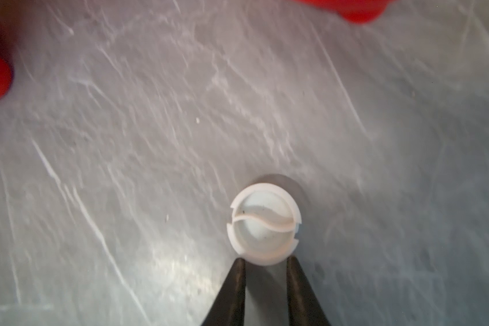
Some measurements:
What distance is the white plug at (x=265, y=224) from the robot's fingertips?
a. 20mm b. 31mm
a. 20mm
